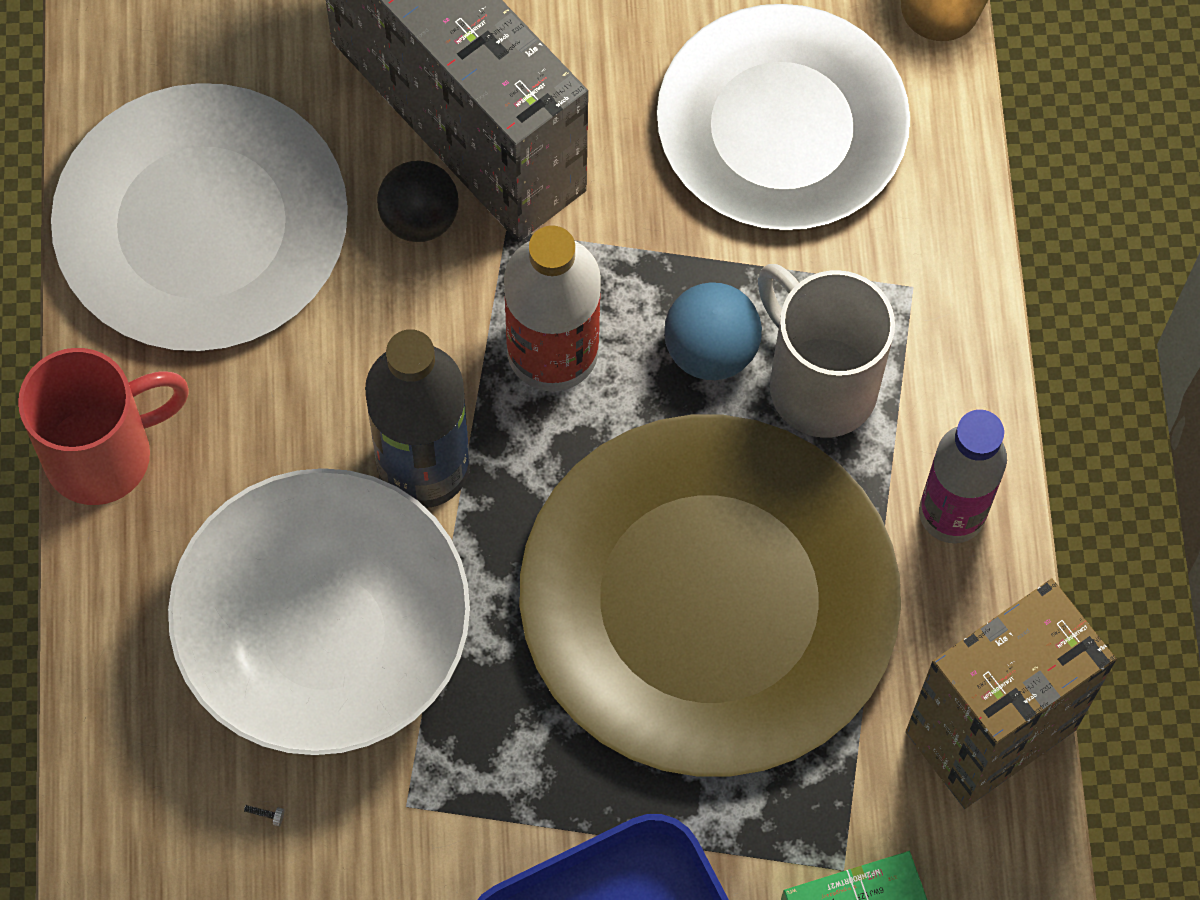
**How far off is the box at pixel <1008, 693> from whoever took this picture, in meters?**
roughly 1.87 metres

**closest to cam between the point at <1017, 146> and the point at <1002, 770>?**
the point at <1002, 770>

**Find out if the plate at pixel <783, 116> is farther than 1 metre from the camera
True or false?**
true

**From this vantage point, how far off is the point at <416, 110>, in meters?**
roughly 2.14 metres

